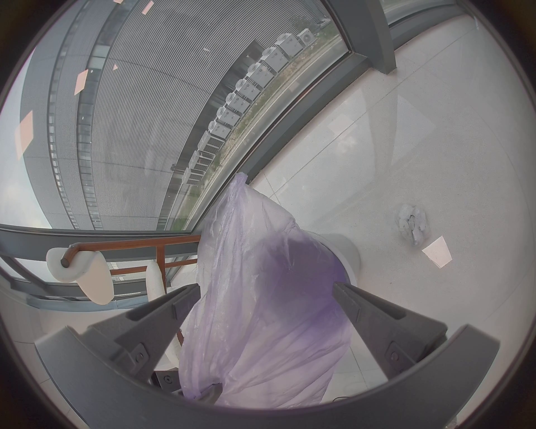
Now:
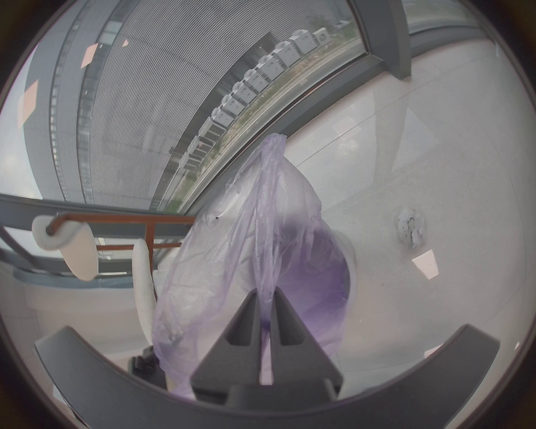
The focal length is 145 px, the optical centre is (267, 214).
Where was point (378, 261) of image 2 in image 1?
[384, 260]
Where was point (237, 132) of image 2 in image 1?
[235, 143]
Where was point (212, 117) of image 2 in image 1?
[209, 131]
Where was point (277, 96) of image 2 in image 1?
[270, 103]
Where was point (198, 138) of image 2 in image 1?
[197, 153]
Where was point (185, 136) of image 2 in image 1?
[184, 152]
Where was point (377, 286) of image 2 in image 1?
[385, 285]
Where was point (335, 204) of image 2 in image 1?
[337, 207]
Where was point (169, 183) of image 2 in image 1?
[174, 201]
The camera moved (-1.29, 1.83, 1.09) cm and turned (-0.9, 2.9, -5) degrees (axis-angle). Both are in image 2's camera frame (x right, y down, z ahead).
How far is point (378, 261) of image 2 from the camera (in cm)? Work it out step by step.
In image 1: (384, 260)
Lens distortion: too large to triangulate
Depth by eye ≈ 33.4 cm
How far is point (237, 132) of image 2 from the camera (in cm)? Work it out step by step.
In image 1: (235, 143)
Lens distortion: too large to triangulate
Depth by eye ≈ 56.0 cm
